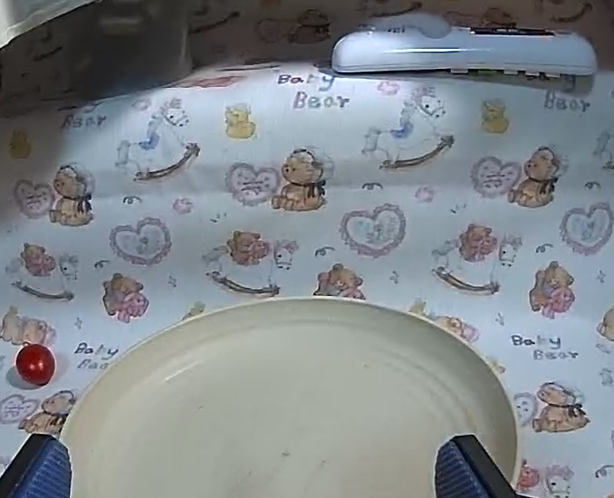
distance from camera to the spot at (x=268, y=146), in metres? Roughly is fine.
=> 0.28 metres.
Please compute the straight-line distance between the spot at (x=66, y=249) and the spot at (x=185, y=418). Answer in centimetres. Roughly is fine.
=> 13 centimetres.
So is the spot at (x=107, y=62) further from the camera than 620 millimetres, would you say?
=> Nope.
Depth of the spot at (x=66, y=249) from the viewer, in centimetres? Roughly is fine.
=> 31 centimetres.
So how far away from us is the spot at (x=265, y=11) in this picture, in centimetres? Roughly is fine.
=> 38 centimetres.
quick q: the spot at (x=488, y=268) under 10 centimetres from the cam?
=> Nope.
